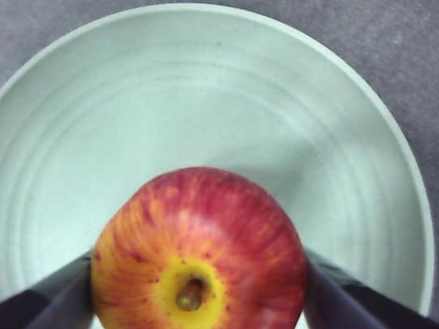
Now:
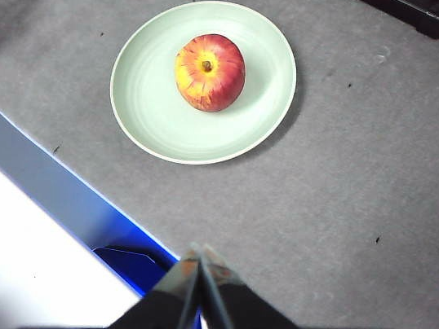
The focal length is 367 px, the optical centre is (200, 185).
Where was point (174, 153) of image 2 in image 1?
out of view
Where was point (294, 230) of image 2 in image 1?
out of view
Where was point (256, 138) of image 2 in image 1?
out of view
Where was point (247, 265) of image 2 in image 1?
out of view
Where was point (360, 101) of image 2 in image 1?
out of view
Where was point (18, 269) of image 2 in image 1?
out of view
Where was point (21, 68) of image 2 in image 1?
out of view
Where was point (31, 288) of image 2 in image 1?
out of view
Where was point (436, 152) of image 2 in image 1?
out of view
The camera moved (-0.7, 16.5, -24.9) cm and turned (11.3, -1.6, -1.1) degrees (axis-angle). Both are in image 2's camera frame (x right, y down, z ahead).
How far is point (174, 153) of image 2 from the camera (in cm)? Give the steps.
Same point in image 1: out of view, so can't triangulate
Estimated depth: about 38.7 cm
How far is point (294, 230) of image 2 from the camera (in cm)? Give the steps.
Same point in image 1: out of view, so can't triangulate
Estimated depth: about 35.6 cm
